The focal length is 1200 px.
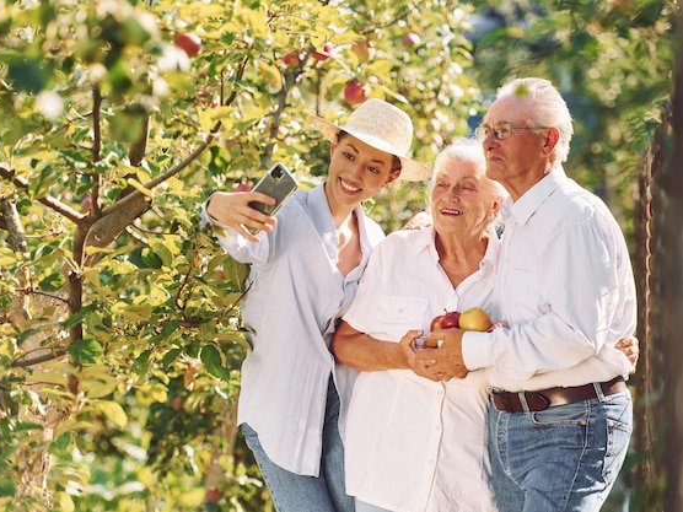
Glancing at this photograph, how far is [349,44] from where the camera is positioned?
14.5 feet

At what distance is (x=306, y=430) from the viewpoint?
10.8ft

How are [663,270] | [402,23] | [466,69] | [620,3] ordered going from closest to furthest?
[663,270] < [620,3] < [402,23] < [466,69]

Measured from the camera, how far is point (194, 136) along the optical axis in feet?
13.0

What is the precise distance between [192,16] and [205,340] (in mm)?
904

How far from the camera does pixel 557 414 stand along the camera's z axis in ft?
9.44

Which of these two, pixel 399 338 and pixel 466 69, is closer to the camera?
pixel 399 338

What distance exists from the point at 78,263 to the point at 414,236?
3.09 ft

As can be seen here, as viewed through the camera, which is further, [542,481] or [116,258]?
[116,258]

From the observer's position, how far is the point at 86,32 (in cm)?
184

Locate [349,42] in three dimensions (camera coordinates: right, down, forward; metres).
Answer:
(0.03, -0.69, 3.90)

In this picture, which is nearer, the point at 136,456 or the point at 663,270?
the point at 663,270

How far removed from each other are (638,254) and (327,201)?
84.6 inches

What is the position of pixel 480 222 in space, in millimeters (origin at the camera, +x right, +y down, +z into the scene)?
(380, -90, 3271)

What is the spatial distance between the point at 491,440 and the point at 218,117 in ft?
3.54

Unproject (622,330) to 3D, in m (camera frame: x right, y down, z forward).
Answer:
(0.70, 0.19, 2.99)

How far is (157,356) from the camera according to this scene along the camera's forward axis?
3617 mm

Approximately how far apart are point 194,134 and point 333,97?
159cm

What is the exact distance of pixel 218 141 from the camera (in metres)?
3.42

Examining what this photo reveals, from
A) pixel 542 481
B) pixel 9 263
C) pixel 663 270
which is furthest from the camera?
pixel 9 263

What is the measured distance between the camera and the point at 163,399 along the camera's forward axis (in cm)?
427

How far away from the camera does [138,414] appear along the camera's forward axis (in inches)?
262

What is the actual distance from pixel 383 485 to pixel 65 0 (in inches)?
62.8
